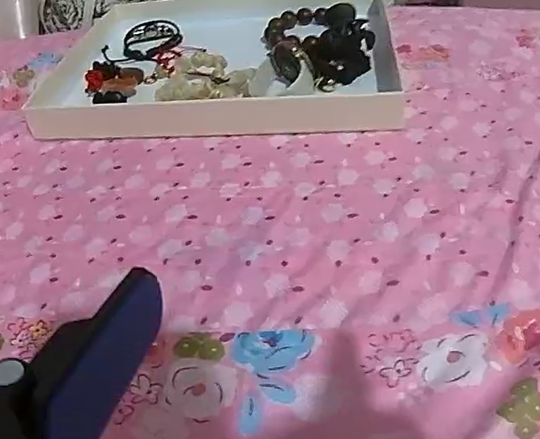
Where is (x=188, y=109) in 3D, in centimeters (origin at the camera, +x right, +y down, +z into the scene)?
(-6.4, -8.2, 37.6)

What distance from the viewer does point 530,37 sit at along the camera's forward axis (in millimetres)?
438

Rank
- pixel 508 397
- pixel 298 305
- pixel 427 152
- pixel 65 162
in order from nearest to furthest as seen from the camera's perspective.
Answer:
1. pixel 508 397
2. pixel 298 305
3. pixel 427 152
4. pixel 65 162

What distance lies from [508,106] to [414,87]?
0.283 feet

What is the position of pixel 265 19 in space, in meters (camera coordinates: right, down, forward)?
(-0.009, -0.228, 0.545)

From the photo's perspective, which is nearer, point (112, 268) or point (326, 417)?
point (326, 417)

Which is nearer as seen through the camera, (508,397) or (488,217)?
(508,397)

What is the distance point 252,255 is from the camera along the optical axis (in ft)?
0.975

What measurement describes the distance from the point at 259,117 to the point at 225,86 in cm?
5.2

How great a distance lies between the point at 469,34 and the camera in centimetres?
45.7

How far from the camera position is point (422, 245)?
28.3cm

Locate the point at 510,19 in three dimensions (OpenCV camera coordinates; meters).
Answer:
(0.264, -0.216, 0.474)

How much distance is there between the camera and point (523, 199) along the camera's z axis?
0.960 feet

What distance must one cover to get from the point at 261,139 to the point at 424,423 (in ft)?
0.803

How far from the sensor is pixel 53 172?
38.4 cm

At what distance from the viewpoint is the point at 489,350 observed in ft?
0.740

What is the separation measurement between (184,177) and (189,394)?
6.74 inches

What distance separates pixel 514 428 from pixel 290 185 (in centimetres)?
21.2

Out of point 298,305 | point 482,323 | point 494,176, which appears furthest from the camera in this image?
point 494,176

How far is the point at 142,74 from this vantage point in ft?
1.537

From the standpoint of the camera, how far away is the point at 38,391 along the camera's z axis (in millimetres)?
76

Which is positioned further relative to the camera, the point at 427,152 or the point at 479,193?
the point at 427,152

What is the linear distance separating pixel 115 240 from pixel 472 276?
8.69 inches
